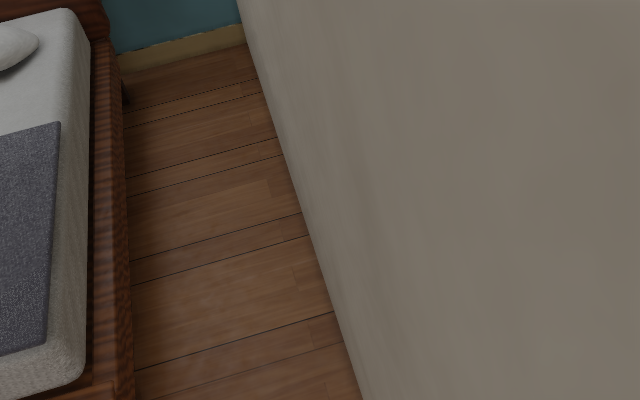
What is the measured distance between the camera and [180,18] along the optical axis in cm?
329.2

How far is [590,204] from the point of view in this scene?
20.0 centimetres

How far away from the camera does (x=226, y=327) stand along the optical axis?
87.23 inches

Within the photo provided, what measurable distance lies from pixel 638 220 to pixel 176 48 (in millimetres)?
3471

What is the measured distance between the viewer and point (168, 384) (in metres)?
2.092

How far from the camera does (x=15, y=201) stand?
1890mm

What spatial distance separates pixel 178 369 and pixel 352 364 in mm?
639

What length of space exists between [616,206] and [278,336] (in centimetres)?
205.4

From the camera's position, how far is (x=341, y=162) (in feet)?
2.651

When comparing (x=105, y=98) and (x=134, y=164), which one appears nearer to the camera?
(x=105, y=98)

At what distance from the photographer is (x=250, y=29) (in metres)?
2.517

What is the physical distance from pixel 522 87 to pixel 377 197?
38.4cm

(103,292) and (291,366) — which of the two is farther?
(291,366)

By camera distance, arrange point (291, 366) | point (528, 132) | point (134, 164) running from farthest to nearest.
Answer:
point (134, 164) → point (291, 366) → point (528, 132)

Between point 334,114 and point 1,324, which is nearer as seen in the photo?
point 334,114

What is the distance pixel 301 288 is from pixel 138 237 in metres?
0.803

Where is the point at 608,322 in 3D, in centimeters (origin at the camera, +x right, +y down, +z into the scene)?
(10.4, 4.4, 21.1)

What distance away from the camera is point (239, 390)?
2.042m

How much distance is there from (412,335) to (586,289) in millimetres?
428

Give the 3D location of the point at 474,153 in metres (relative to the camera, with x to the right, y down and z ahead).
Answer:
(0.078, -0.024, 0.295)

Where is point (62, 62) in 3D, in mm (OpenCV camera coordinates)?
(-1084, -579, 2459)

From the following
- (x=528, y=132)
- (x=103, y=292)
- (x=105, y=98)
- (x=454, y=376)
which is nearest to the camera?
(x=528, y=132)

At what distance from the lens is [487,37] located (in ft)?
0.797
